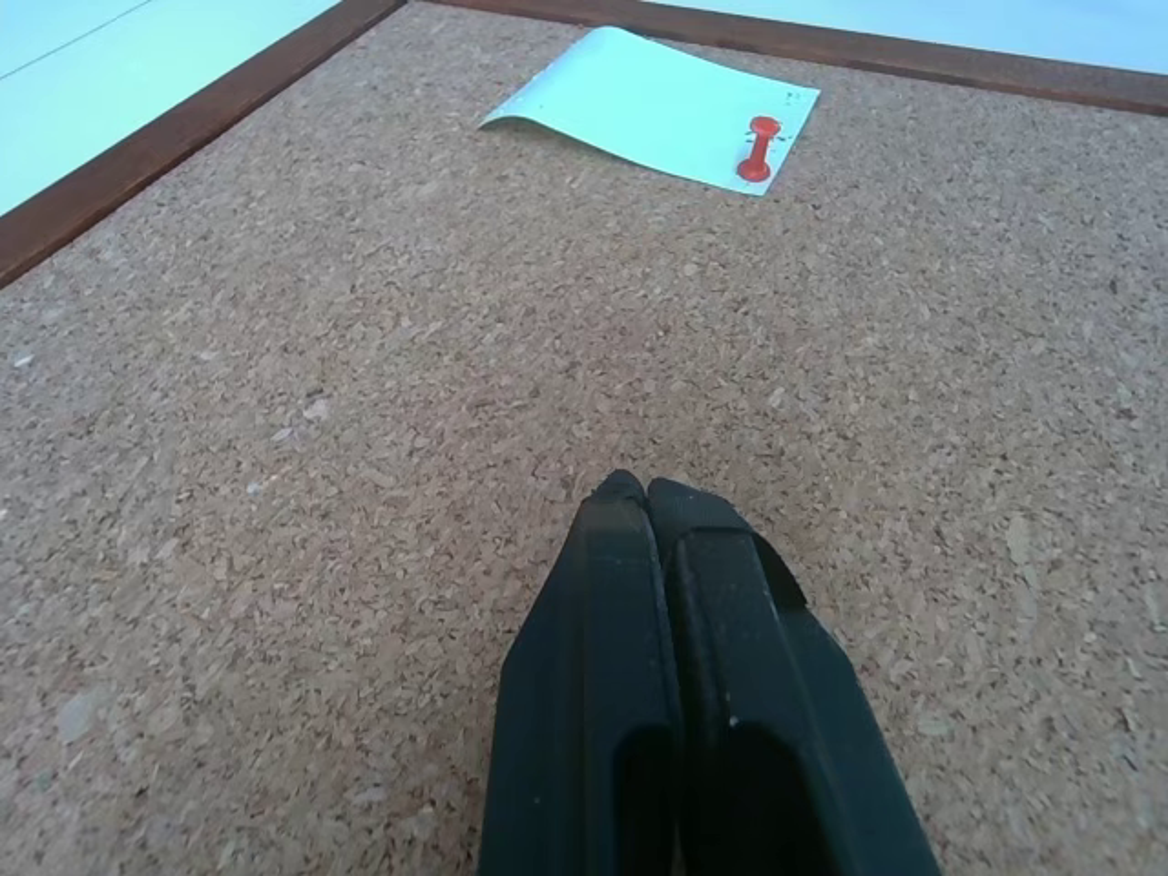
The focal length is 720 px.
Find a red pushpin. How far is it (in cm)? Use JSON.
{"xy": [756, 152], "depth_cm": 16.6}
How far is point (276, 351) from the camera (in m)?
0.13
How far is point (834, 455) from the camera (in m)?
0.11
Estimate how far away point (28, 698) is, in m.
0.09
